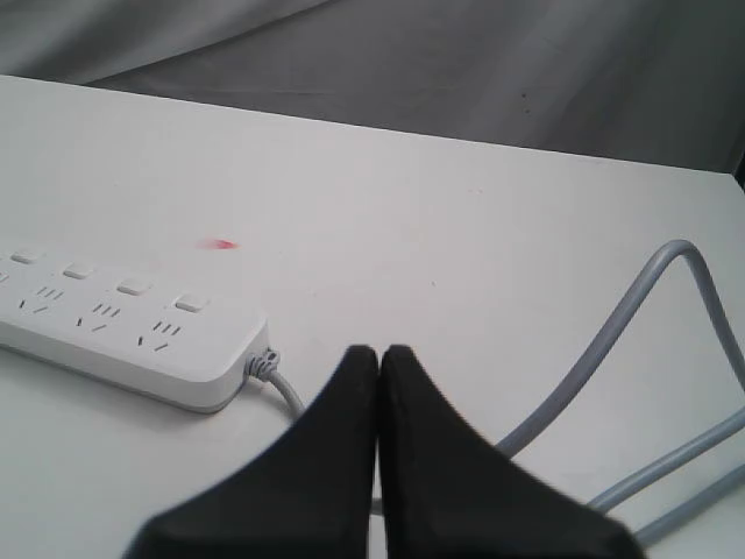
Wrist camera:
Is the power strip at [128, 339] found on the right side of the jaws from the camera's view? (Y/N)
N.
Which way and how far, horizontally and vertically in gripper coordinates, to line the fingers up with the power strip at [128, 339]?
Left 0.139 meters; down 0.088 meters.
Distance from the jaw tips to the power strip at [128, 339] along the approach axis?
About 0.194 meters.
